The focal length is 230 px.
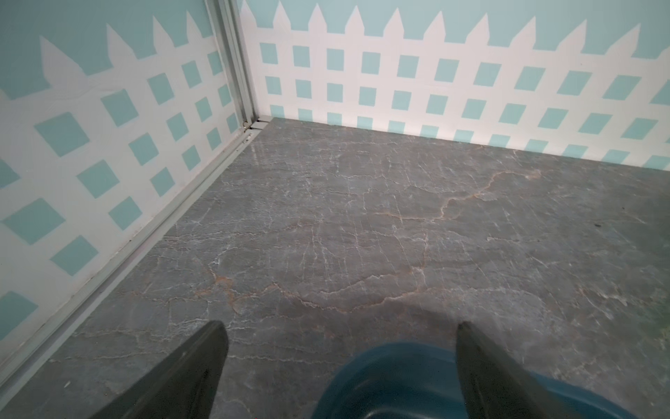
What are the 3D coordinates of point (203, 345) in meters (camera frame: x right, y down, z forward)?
(-0.047, 0.046, 0.081)

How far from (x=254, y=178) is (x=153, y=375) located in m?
0.267

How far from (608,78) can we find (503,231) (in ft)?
0.941

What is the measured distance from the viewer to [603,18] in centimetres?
29.5

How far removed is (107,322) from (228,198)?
0.146 metres

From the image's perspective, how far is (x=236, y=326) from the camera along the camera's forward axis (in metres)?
0.185

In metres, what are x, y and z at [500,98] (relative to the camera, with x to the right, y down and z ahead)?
(0.259, -0.156, 0.374)

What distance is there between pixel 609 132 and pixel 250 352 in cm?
56.8

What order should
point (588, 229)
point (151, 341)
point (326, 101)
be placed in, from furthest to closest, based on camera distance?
1. point (326, 101)
2. point (588, 229)
3. point (151, 341)

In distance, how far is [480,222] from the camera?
267 millimetres

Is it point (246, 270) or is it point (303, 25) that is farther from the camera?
point (303, 25)

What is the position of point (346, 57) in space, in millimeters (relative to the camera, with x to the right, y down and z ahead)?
(13, -227, 389)

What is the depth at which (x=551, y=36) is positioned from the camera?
31.6 cm

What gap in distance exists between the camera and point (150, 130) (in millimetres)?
297

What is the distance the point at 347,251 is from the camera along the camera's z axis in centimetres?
23.6

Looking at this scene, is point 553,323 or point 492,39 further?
point 492,39

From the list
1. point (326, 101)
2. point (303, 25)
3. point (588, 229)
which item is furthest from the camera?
point (326, 101)

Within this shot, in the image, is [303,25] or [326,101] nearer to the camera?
[303,25]

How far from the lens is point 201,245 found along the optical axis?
23.8cm

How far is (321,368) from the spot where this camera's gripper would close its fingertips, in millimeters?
94

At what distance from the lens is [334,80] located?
1.359ft

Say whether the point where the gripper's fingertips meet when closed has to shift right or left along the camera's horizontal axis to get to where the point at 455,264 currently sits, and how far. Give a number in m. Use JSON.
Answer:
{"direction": "right", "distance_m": 0.115}

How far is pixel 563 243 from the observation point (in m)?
0.248

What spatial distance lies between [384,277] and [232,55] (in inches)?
16.46

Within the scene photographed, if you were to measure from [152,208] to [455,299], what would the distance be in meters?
0.381

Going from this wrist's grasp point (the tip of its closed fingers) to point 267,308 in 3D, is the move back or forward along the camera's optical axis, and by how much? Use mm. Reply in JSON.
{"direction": "forward", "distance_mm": 101}

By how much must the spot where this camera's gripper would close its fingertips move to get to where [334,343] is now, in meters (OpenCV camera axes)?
(-0.003, 0.049, 0.084)
